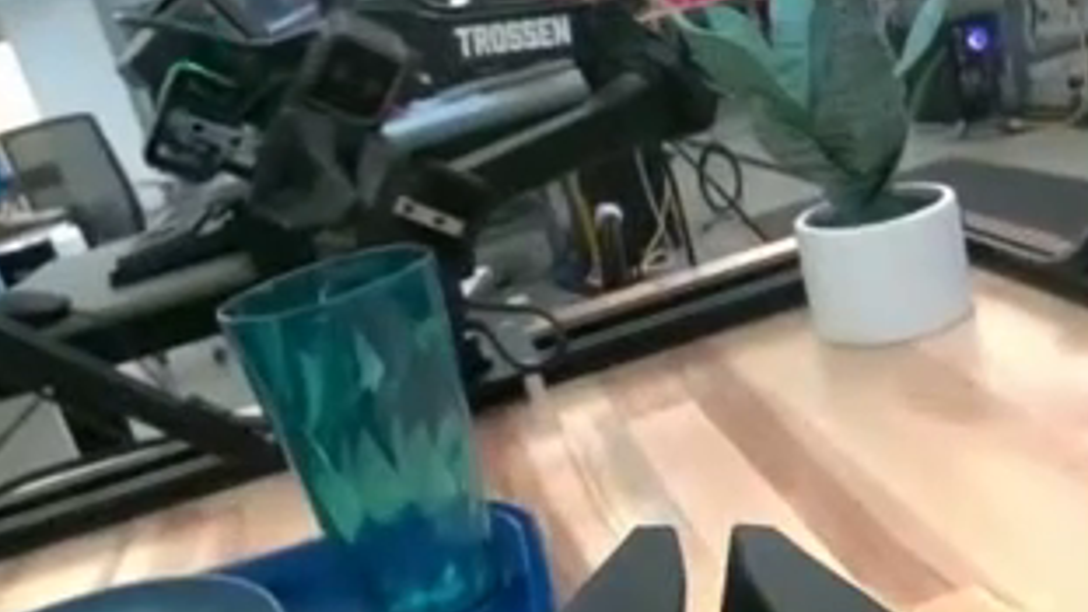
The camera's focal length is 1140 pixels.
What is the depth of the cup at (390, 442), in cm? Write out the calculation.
Actual size: about 7.4 cm
Edges: (294, 474), (467, 417)
Size in the image = sqrt((467 - 294)^2 + (474 - 417)^2) = 182 px
Depth = focal length * actual size / size in the image = 1140 * 7.4 / 182 = 46.4 cm
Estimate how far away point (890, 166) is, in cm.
68.3
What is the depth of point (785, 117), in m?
0.668
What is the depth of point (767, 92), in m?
0.664
